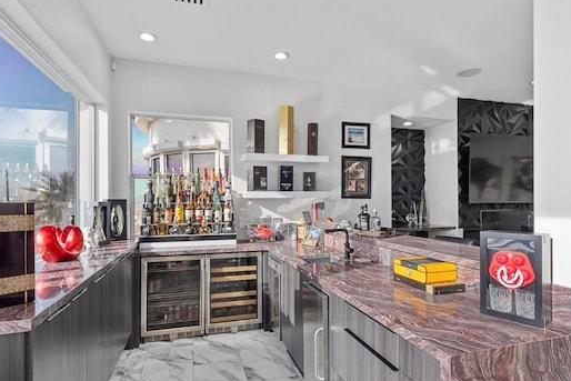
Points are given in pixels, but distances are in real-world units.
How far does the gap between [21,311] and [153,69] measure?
2.93 meters

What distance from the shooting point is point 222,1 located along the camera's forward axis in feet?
8.12

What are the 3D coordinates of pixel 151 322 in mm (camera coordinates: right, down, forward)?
(-1192, 1179, 2885)

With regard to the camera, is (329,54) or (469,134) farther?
(469,134)

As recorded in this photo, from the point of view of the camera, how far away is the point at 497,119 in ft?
16.1

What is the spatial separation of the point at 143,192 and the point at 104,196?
36 cm

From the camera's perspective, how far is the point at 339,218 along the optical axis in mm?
4139

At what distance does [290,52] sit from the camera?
3.31m

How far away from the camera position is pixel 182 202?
10.9 ft

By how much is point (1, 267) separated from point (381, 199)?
384 centimetres

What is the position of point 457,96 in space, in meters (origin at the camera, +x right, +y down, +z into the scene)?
(2.37, -1.30, 4.64)

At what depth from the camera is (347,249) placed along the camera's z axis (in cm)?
231

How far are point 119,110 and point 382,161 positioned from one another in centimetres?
311

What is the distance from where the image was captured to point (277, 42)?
3107 mm

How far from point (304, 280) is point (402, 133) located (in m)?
3.74

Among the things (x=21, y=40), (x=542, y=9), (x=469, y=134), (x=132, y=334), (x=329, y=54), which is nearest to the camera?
(x=542, y=9)

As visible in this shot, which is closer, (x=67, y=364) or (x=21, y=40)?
(x=67, y=364)

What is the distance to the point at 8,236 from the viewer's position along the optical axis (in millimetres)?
1190

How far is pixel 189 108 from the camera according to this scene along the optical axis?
3.59 metres

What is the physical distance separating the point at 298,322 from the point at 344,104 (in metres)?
2.86

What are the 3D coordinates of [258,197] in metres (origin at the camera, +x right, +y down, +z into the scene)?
(-0.30, 0.08, 3.62)

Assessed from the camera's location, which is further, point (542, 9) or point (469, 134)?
point (469, 134)

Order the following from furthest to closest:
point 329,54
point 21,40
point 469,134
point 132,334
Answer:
point 469,134, point 329,54, point 132,334, point 21,40
